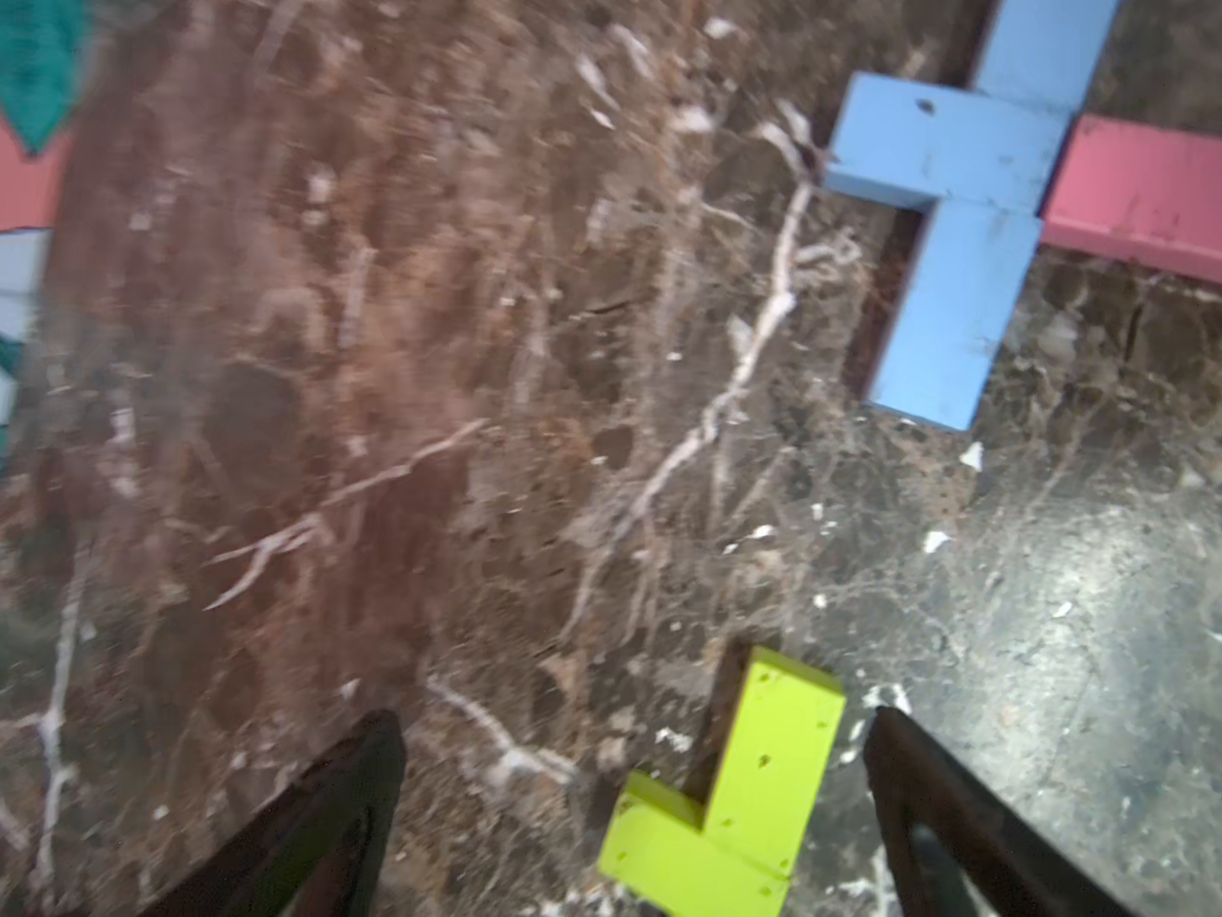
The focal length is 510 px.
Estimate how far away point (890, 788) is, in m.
0.087
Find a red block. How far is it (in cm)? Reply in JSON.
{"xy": [1212, 208], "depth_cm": 13.6}
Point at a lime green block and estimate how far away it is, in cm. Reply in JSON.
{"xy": [790, 708], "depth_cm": 16.5}
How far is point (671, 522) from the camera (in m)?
0.189
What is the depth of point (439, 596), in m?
0.215
